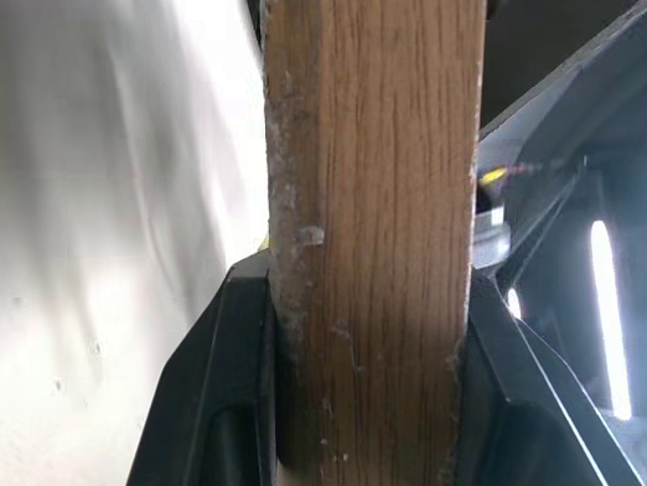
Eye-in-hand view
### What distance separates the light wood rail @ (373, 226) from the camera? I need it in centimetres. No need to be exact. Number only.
6

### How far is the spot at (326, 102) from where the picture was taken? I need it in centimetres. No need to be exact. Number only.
6

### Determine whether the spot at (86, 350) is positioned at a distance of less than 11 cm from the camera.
nope

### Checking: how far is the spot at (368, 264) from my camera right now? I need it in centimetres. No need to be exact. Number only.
6

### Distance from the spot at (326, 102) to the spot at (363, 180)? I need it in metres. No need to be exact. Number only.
0.01

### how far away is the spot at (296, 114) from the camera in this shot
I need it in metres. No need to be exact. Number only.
0.06

